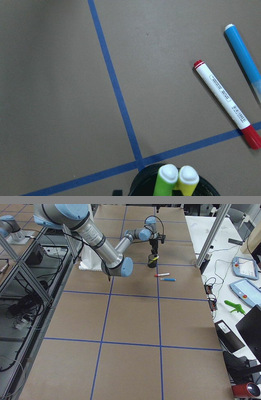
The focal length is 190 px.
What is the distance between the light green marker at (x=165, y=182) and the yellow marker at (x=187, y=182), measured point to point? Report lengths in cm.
about 1.7 cm
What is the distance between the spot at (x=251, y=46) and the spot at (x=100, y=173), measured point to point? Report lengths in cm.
about 29.6 cm
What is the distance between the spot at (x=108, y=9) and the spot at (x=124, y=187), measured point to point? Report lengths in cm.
about 28.0 cm
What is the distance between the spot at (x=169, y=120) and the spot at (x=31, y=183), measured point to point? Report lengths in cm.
about 20.7 cm
